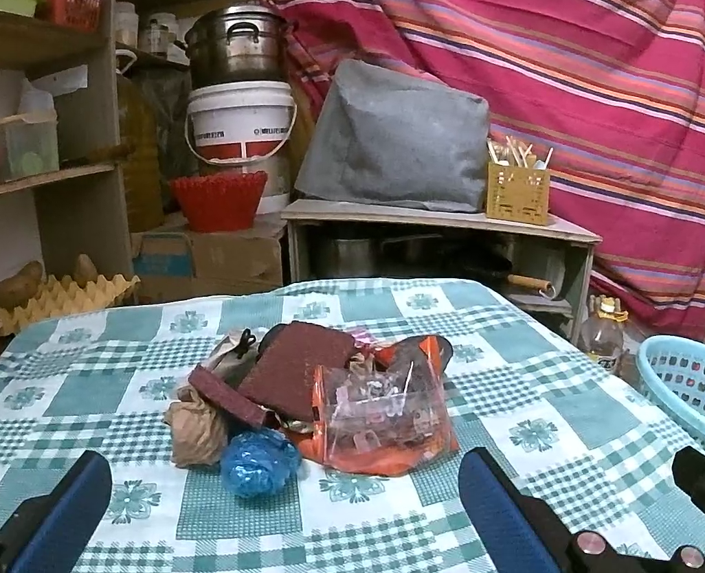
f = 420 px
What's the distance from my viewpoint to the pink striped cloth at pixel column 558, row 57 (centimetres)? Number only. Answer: 110.2
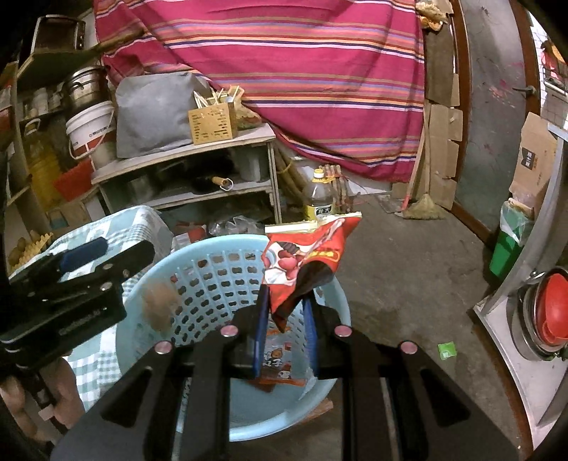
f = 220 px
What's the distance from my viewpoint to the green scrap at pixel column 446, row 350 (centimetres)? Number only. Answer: 52.7
